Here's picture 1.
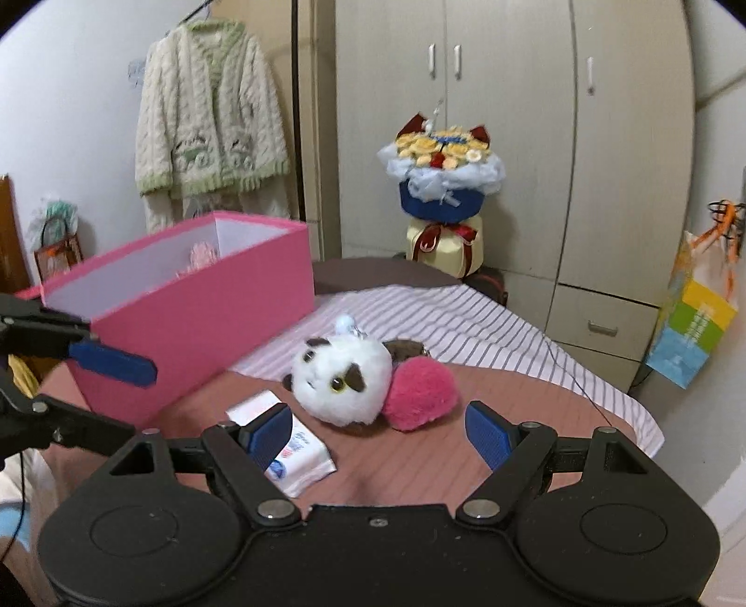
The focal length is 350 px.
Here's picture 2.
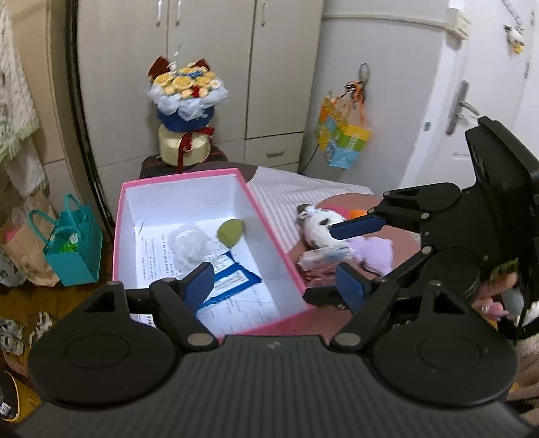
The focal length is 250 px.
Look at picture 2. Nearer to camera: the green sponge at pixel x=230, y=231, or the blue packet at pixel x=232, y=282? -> blue packet
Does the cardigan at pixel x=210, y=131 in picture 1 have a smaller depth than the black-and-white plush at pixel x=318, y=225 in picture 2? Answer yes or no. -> no
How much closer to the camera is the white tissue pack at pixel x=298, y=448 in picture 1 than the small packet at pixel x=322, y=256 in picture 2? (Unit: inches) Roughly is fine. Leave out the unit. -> 7
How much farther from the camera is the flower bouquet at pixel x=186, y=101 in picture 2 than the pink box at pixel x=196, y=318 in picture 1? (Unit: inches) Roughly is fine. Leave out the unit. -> 15
